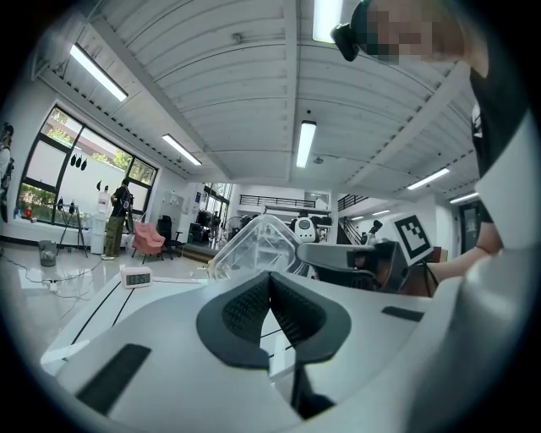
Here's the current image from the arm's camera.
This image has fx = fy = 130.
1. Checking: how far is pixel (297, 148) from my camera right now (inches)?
About 88.5 inches
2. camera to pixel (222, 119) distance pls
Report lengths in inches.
About 70.4 inches
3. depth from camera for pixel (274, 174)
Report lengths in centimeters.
About 357.2 centimeters
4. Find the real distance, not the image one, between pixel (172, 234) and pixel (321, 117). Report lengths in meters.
About 4.481 meters
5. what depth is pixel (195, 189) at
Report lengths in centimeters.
About 415.9 centimeters
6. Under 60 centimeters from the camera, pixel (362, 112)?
Nope
